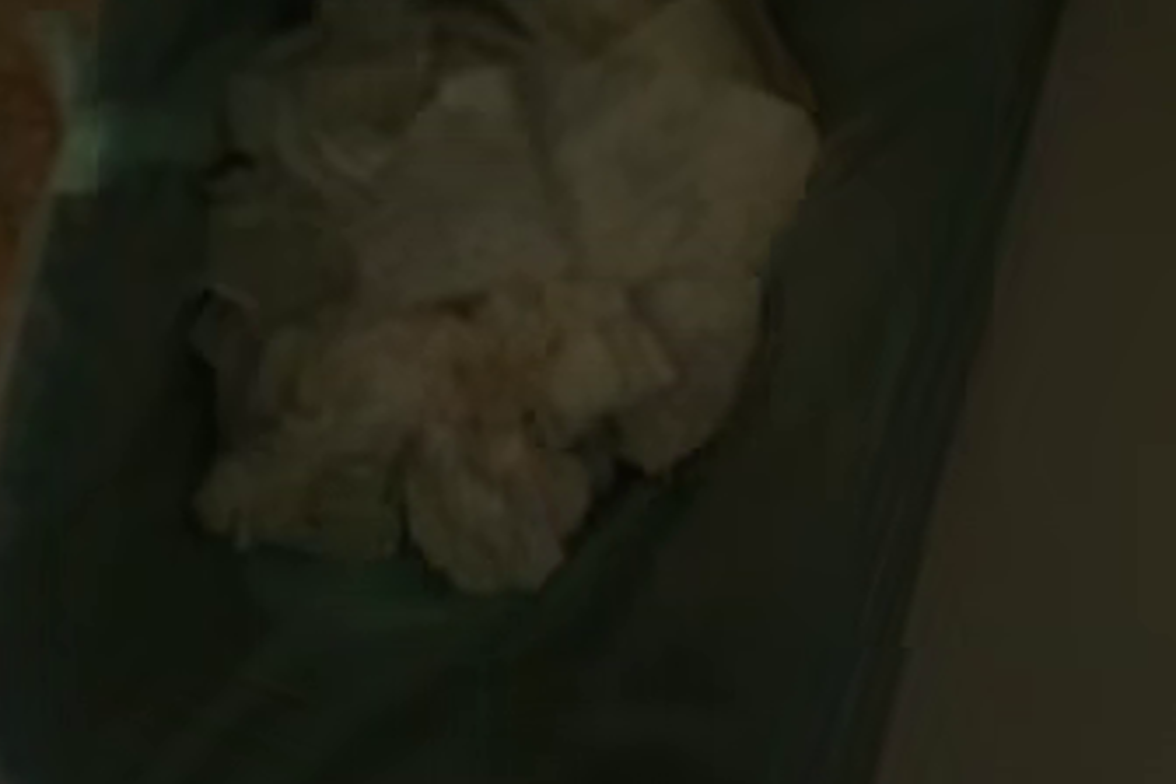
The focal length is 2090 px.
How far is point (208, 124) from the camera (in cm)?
69.9
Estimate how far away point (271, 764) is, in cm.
67.0
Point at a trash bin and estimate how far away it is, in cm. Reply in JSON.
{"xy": [596, 775], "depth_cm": 68.5}
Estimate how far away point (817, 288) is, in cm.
72.5
